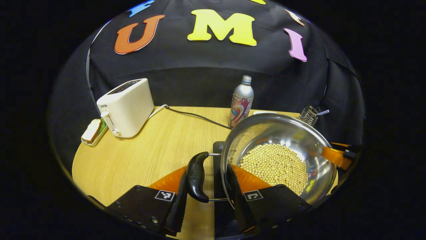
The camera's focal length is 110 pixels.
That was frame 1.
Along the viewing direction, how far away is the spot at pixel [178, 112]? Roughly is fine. 0.41 m
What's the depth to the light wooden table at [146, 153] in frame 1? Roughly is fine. 0.24 m
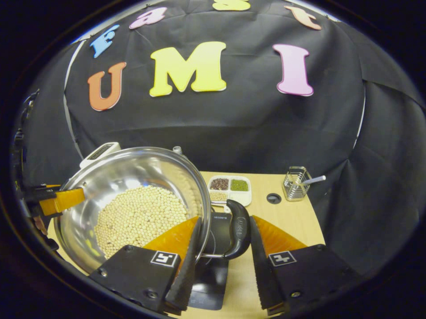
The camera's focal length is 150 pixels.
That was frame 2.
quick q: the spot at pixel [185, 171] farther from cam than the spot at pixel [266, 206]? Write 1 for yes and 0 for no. 0
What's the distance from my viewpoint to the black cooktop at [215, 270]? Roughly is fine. 0.22 m
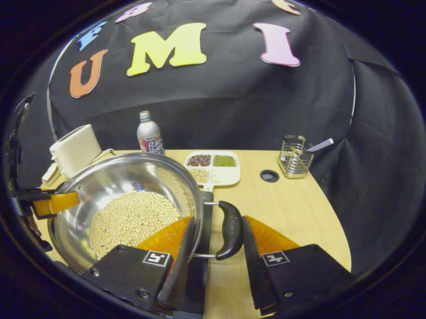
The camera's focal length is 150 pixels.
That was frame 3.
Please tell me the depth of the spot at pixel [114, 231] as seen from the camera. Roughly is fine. 0.17 m
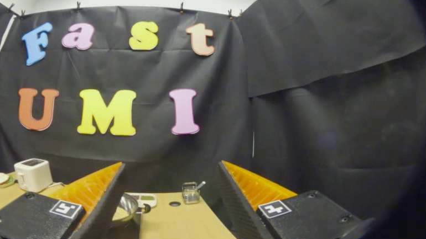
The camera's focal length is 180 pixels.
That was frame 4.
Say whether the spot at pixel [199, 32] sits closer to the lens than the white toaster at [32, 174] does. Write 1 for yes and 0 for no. 0
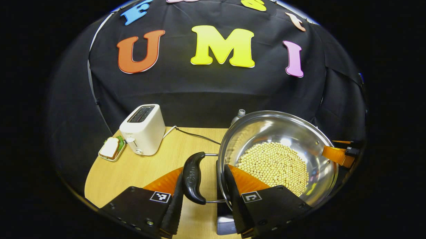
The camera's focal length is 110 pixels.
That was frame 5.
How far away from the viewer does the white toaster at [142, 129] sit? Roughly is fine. 0.32 m
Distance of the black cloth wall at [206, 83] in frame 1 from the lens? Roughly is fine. 0.51 m
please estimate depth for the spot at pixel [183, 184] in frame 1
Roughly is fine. 0.09 m
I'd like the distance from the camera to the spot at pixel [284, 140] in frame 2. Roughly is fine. 0.62 m
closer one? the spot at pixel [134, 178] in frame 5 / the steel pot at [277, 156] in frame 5 the steel pot at [277, 156] in frame 5
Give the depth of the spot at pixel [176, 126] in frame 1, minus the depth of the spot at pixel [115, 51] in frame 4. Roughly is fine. -0.64 m
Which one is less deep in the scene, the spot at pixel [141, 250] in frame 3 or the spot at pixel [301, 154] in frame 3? the spot at pixel [141, 250] in frame 3
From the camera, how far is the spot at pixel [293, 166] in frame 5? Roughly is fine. 0.16 m
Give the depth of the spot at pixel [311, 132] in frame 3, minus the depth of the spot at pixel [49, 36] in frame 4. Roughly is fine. -0.23 m
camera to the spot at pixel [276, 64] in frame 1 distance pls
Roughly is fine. 0.44 m
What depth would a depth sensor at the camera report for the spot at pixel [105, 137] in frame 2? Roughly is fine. 0.68 m
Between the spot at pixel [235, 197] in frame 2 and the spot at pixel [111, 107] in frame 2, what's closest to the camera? the spot at pixel [235, 197] in frame 2
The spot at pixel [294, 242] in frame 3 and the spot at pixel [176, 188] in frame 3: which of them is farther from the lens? the spot at pixel [176, 188] in frame 3
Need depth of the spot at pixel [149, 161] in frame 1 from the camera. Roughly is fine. 0.22 m
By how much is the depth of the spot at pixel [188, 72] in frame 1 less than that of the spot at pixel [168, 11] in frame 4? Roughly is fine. 0.68 m
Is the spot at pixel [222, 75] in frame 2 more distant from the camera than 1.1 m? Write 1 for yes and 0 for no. 0
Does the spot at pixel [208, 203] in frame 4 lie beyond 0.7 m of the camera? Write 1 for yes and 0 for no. 1
